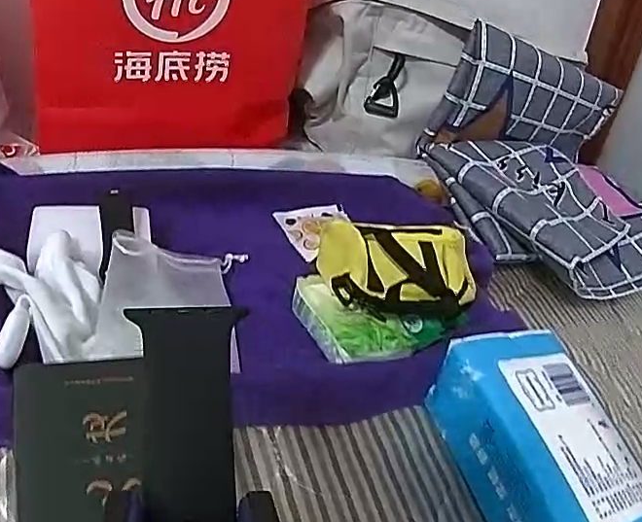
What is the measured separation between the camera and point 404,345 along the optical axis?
0.365 m

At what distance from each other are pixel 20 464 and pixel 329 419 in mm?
180

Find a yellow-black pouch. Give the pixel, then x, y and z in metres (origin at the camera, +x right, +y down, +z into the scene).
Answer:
[398,260], at (0.051, -0.001, 0.390)

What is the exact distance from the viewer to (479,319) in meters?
0.410

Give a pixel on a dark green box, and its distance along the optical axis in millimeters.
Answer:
(82,461), 208 millimeters

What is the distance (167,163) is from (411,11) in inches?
10.75

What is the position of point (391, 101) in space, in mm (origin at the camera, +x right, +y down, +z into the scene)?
(72, -154, 564)

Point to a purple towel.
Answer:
(274, 365)

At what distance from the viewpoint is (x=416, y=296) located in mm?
383

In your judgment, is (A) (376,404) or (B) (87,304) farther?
(A) (376,404)

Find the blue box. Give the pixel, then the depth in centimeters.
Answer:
(545, 461), 27.9 centimeters

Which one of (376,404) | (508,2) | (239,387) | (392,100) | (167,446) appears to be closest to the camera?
(167,446)

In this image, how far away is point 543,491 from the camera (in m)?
0.267

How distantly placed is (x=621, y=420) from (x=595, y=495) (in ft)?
0.571

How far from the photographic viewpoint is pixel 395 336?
1.201 feet

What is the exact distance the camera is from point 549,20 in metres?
0.724

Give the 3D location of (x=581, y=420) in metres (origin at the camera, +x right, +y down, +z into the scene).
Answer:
(0.152, 0.083, 0.310)

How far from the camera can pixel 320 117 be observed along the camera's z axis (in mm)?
594

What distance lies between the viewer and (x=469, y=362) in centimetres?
32.6

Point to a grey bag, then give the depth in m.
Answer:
[375,71], 0.558 m

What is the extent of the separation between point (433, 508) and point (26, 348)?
24.2cm

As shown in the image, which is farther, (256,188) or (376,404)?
(256,188)

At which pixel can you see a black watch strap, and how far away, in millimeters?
(187, 452), 126 millimeters
